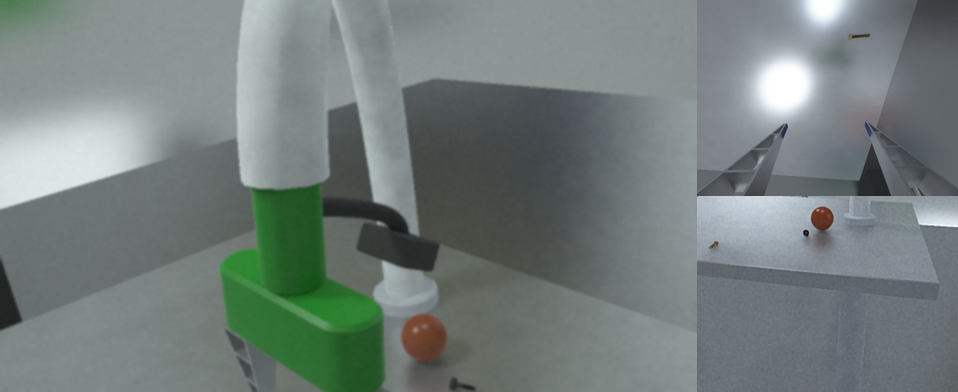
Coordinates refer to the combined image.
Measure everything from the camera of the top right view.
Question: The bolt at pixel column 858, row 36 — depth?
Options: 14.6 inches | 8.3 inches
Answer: 8.3 inches

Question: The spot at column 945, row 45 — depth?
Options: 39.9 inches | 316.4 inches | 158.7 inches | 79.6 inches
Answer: 39.9 inches

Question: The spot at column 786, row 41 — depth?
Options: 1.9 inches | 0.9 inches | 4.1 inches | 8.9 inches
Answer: 8.9 inches

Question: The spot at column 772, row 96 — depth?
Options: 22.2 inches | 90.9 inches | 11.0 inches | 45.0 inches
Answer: 11.0 inches

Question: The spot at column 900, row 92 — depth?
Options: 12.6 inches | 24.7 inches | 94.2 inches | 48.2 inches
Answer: 48.2 inches

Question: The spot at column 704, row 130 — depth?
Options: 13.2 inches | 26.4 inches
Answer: 13.2 inches

